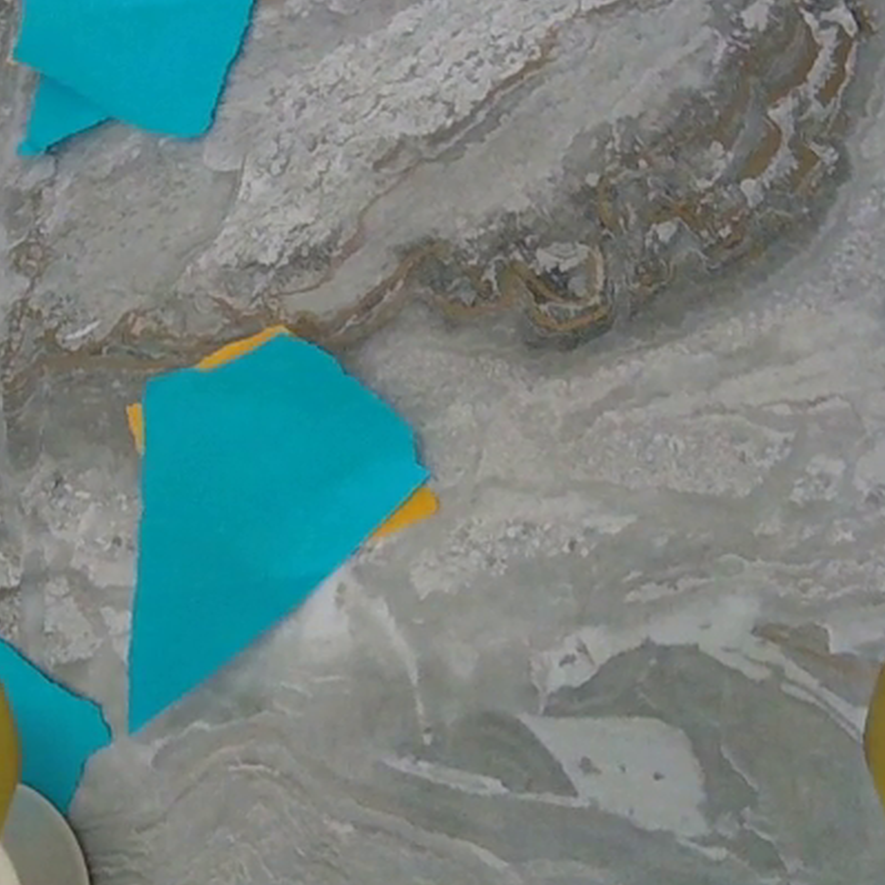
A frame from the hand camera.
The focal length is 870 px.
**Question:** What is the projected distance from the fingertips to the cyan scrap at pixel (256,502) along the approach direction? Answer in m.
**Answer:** 0.094 metres

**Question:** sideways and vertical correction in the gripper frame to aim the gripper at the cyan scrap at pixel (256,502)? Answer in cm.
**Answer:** left by 4.0 centimetres and down by 3.4 centimetres

